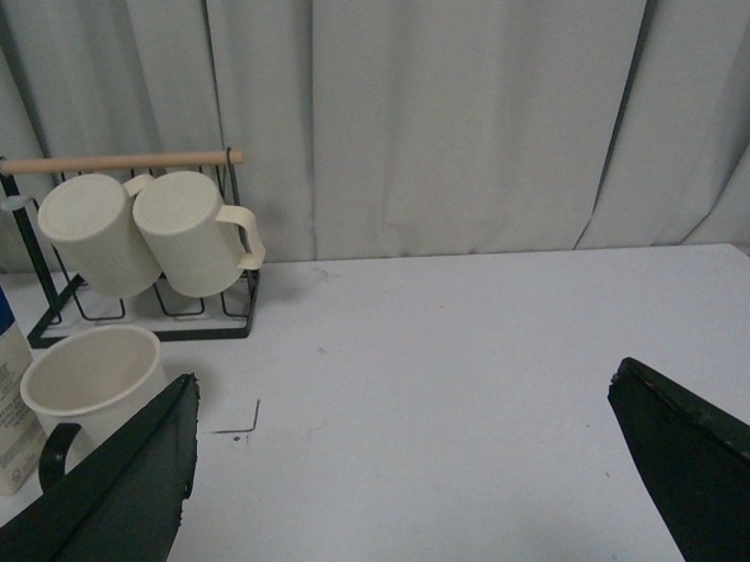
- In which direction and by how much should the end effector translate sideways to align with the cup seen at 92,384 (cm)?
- left by 21.5 centimetres
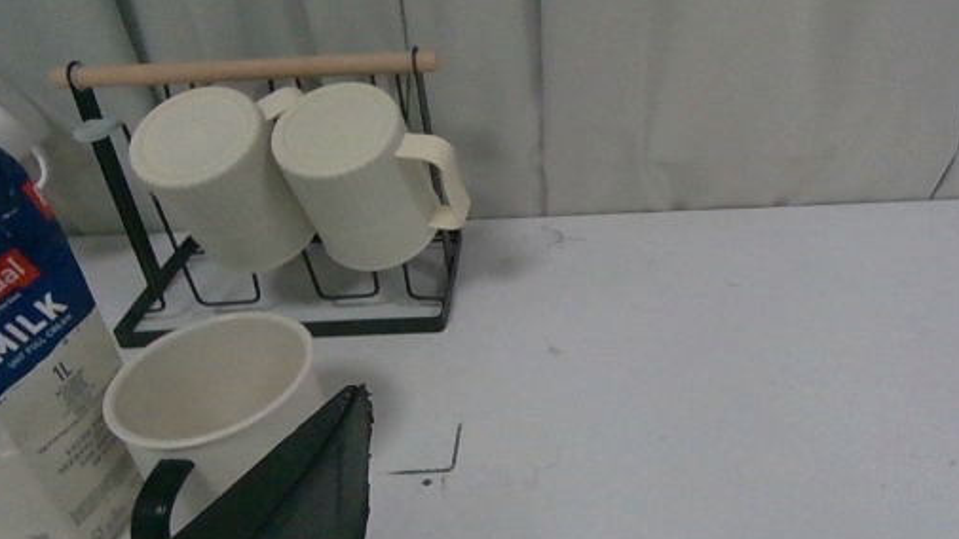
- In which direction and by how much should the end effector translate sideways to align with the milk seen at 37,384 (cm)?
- left by 25.5 centimetres
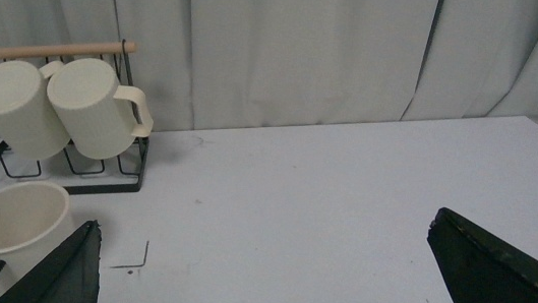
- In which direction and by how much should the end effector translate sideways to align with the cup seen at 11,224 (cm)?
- left by 21.6 centimetres
